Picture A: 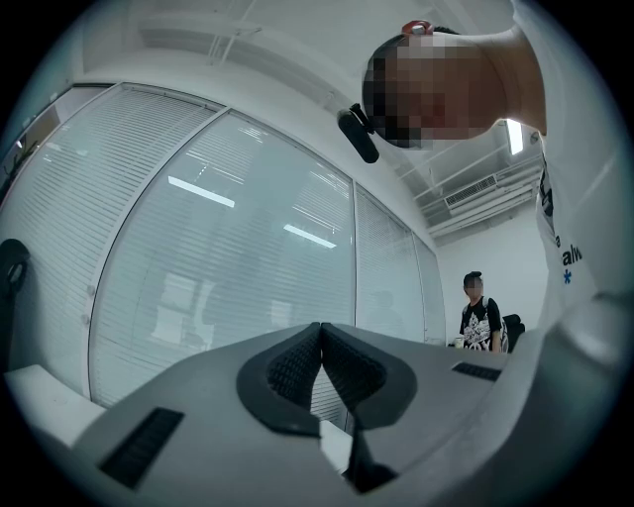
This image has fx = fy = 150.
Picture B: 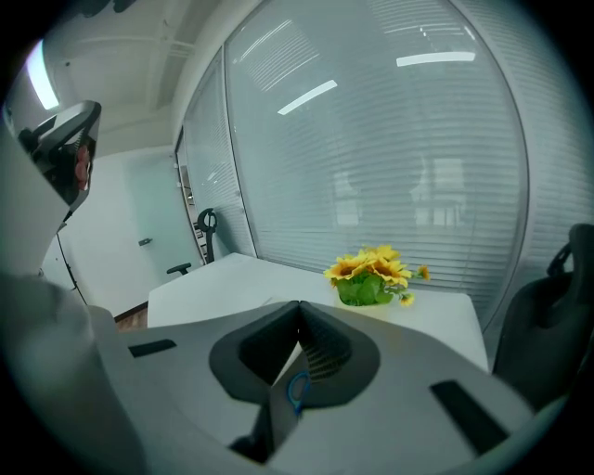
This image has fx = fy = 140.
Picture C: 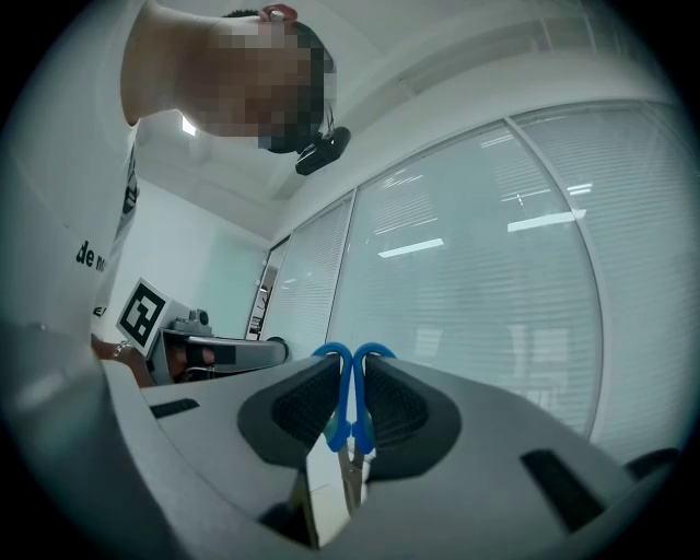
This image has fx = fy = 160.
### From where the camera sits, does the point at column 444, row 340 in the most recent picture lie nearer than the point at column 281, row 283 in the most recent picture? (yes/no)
Yes

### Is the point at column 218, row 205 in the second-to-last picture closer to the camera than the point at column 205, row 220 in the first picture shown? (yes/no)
No

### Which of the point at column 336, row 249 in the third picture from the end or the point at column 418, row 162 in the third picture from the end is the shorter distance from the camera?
The point at column 336, row 249 in the third picture from the end

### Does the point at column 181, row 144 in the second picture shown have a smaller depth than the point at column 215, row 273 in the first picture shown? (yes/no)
No

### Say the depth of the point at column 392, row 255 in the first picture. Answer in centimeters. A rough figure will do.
113 cm

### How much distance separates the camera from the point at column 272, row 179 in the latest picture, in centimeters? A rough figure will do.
226 cm

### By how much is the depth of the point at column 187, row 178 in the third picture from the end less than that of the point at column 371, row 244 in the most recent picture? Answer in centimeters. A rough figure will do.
41 cm

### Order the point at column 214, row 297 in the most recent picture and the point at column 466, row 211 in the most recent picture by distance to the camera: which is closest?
The point at column 466, row 211 in the most recent picture

